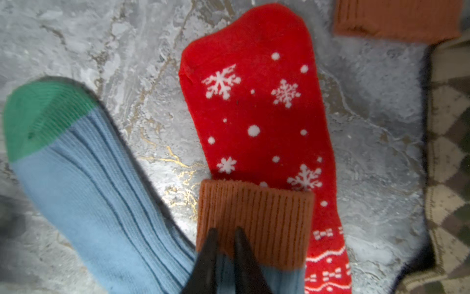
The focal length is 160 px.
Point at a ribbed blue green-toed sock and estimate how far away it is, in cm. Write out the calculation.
Pixel: (84, 183)
Endpoints: (50, 221), (133, 167)
Apparent span = sqrt((133 - 50)**2 + (221 - 167)**2) = 99 px
True span ~ 7.5 cm
Depth = focal length * true span / apparent span = 160 * 7.5 / 99 = 12.1 cm
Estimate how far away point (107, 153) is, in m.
0.114
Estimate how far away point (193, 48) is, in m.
0.101
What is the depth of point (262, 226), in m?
0.089
